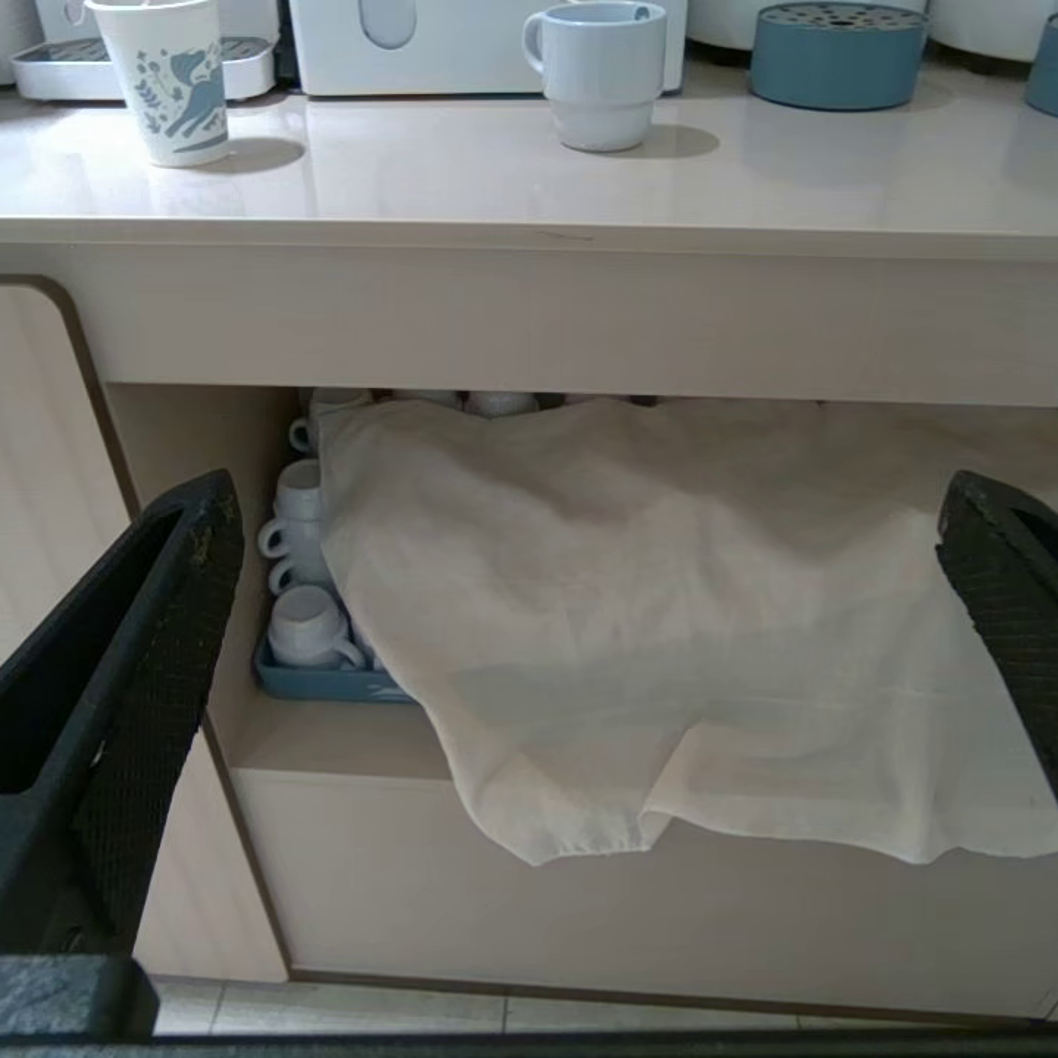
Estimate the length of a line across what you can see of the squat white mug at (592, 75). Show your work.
Real size ≈ 7.4 cm
Opposite edges: (541, 75), (663, 75)
Apparent size = 663 - 541 = 122 px
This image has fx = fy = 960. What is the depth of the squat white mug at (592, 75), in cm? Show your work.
Depth = focal length · real size / apparent size = 960 · 7.4 / 122 = 58.2 cm
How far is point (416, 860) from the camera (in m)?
0.907
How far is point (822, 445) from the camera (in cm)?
85.6
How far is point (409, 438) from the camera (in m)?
0.860
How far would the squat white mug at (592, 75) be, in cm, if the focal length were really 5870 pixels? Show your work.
Depth = focal length · real size / apparent size = 5870 · 7.4 / 122 = 356.0 cm
